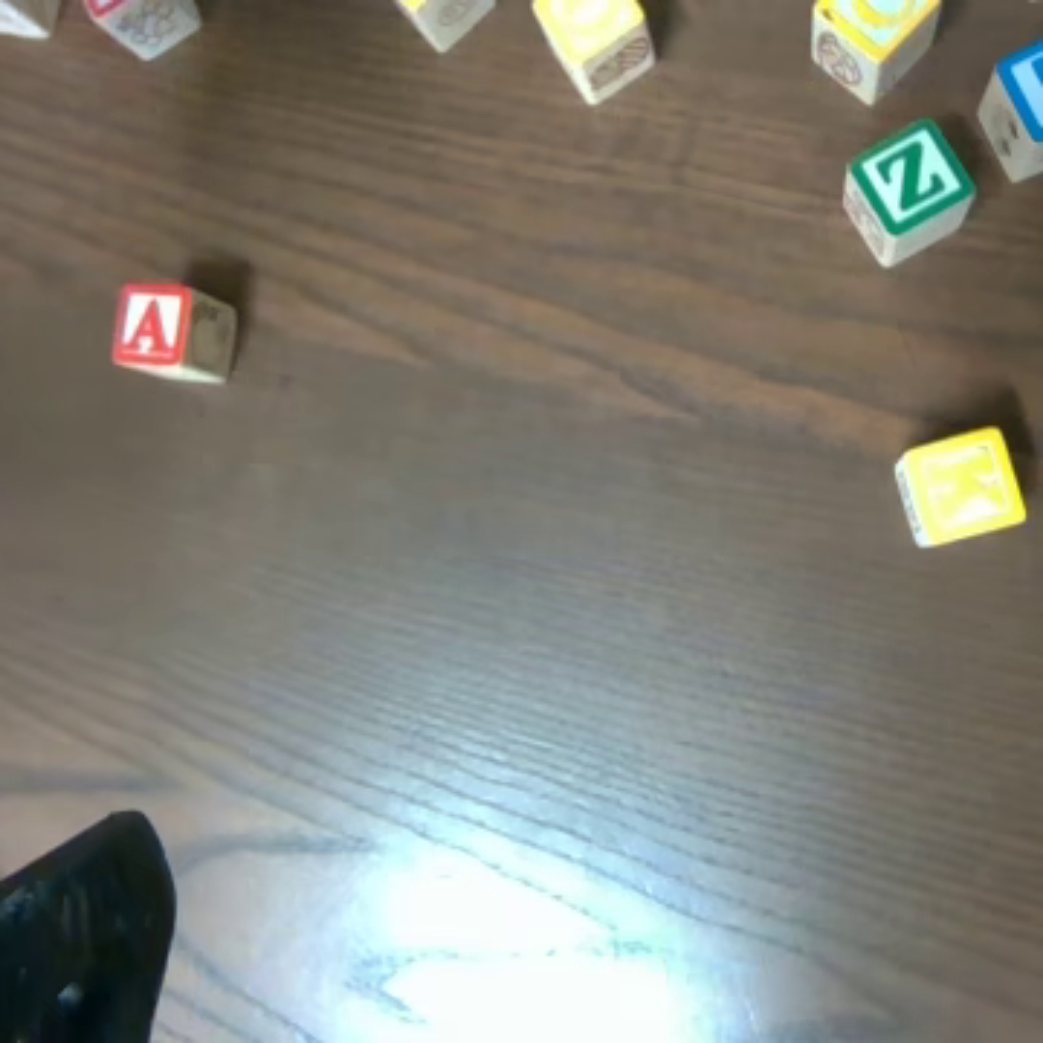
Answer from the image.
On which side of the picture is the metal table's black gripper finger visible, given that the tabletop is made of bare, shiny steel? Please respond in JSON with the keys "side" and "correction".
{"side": "lower left", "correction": "The tabletop is not bare steel; it has a brown wood-grain surface."}
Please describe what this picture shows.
The picture shows several lettered toy blocks scattered across a dark wood-grain surface, with a bright reflection near the bottom and a dark object in one corner.
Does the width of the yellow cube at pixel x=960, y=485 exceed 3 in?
no
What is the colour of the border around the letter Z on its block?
Green
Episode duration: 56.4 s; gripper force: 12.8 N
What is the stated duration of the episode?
56.4 s
